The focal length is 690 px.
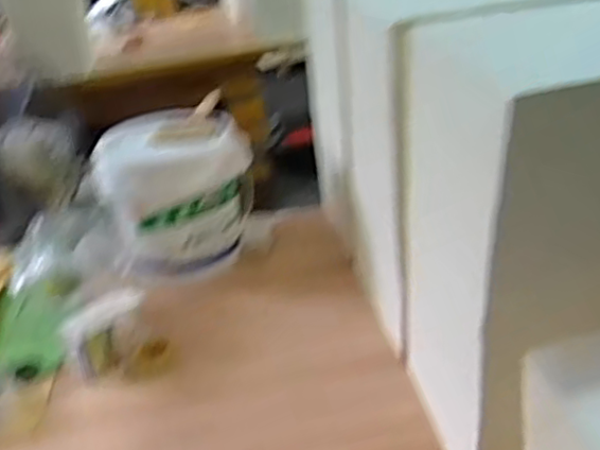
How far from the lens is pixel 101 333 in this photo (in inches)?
41.23

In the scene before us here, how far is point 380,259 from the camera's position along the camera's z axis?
1.031 metres

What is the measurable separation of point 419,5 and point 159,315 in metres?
0.663

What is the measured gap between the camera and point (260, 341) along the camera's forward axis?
102.8 centimetres

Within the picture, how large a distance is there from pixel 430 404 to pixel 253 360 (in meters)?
0.263

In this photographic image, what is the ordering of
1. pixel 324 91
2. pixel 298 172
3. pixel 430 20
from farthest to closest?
1. pixel 298 172
2. pixel 324 91
3. pixel 430 20

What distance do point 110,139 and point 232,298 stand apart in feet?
1.182

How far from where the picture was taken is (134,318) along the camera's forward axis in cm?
107.0

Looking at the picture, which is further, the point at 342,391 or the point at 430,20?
the point at 342,391

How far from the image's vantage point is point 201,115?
126.9cm

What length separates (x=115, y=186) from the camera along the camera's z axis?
1181mm

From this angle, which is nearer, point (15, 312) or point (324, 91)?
point (15, 312)

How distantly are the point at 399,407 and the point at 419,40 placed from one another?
458mm

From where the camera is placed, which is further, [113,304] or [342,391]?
[113,304]

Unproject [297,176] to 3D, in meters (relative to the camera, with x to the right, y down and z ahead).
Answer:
(-0.009, -0.173, 2.483)

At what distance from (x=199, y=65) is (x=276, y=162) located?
0.467 m

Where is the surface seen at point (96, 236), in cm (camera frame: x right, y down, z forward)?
(-36.5, 2.0, 125.3)

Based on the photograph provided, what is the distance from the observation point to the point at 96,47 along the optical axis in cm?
266.2

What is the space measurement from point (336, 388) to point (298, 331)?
123mm

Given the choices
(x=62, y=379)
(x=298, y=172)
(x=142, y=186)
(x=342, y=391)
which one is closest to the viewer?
(x=342, y=391)

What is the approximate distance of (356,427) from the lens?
2.911ft

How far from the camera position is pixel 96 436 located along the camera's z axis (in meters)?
0.949

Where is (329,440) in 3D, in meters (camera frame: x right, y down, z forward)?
(0.037, 0.275, 0.890)
